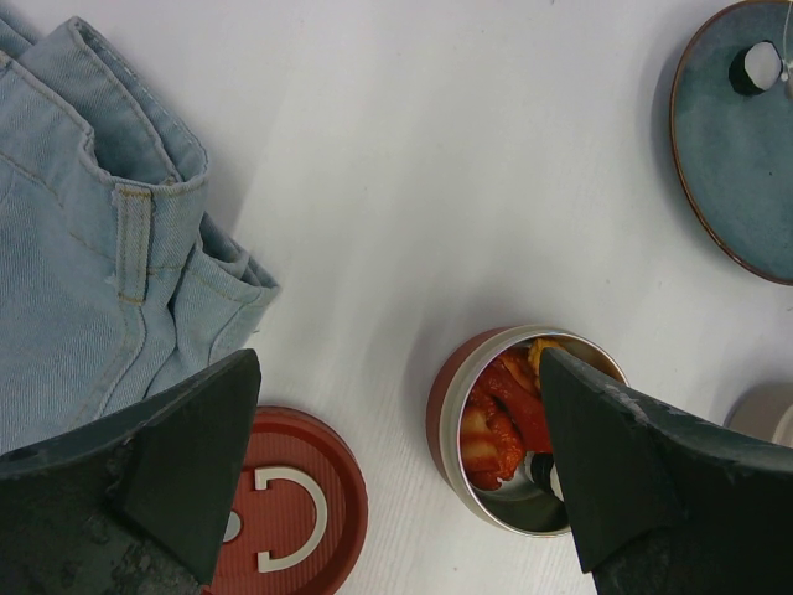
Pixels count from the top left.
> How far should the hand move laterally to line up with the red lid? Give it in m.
left by 0.053
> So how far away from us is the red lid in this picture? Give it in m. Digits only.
0.259
